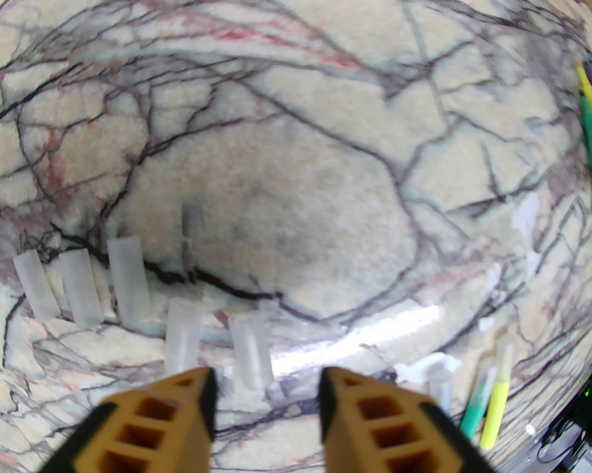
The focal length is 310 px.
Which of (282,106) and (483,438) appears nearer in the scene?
(282,106)

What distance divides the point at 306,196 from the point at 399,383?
0.12m

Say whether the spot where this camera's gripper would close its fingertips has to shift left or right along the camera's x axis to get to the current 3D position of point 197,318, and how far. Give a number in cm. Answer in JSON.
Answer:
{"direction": "left", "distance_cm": 2.7}

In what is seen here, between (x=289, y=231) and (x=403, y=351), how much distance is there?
0.09 metres

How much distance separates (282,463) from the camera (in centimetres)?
14.9

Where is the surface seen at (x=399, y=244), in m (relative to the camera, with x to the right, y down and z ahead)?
(0.061, 0.008, 0.136)

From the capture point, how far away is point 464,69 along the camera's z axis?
12.8cm

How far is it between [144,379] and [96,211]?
8.8 centimetres

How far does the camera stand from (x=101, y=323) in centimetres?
13.1

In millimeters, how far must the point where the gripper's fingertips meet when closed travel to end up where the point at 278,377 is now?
57

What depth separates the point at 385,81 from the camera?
127mm

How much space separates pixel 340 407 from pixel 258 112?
0.371 feet

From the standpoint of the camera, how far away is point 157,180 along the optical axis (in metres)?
0.13

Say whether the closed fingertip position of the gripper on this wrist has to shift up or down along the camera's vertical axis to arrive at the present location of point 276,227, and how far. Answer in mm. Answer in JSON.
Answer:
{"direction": "up", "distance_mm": 46}

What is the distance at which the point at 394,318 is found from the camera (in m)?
0.14

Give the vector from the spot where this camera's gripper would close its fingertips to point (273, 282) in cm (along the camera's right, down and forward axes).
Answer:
(0.7, -2.2, 4.2)

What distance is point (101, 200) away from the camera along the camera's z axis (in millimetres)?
125

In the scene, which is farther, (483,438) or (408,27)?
(483,438)

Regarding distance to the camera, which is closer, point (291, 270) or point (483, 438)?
point (291, 270)

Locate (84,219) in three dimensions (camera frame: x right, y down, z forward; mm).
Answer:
(-86, -3, 125)

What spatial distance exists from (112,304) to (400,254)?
140mm

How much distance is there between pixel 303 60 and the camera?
0.404 ft

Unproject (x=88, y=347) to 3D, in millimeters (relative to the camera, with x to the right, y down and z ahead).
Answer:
(-95, 63, 132)

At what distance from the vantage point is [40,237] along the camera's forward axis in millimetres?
124

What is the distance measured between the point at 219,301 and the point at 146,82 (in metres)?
0.10
